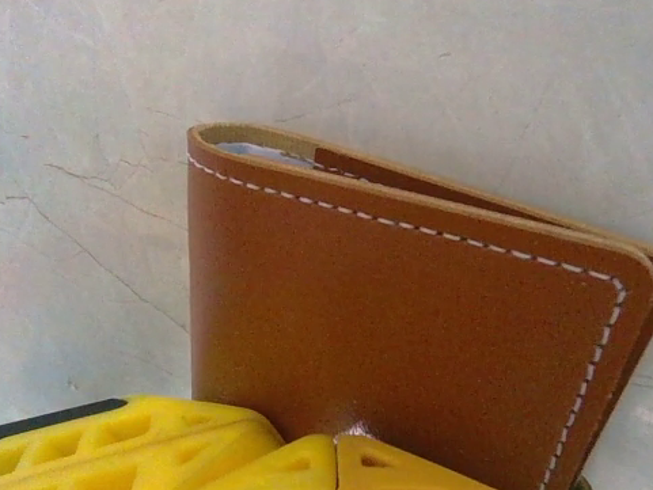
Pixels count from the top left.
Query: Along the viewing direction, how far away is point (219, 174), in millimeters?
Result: 84 mm
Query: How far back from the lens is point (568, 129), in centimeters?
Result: 7.5 cm
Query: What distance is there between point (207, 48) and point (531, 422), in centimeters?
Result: 8.4 cm
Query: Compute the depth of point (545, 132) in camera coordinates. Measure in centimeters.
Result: 7.7 cm
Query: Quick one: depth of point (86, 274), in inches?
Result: 5.6 in
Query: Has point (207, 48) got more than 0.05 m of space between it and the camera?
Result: yes
